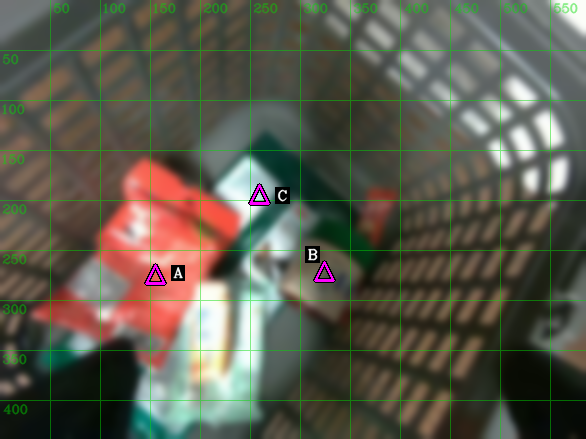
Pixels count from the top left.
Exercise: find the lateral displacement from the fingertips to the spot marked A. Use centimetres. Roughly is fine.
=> Left 14 centimetres.
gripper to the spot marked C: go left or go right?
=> Left.
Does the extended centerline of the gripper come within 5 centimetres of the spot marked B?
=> No.
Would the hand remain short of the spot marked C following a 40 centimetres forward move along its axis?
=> No.
